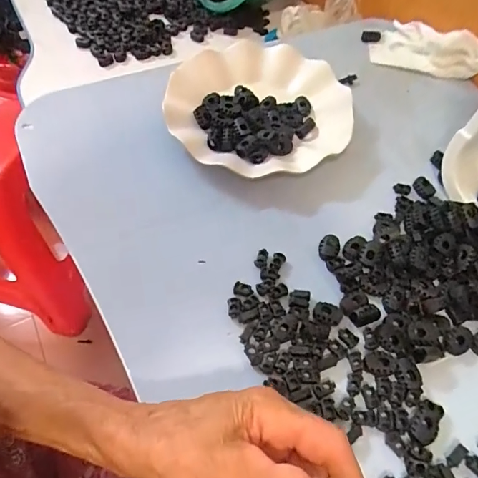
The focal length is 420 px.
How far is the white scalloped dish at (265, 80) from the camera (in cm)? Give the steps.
Endpoints: (162, 108), (352, 108)
Physical span ≈ 18.8 cm
Span in pixels = 352 - 162 = 190 px
Distance = focal length × physical span / span in pixels = 420 × 18.8 / 190 = 41.6 cm
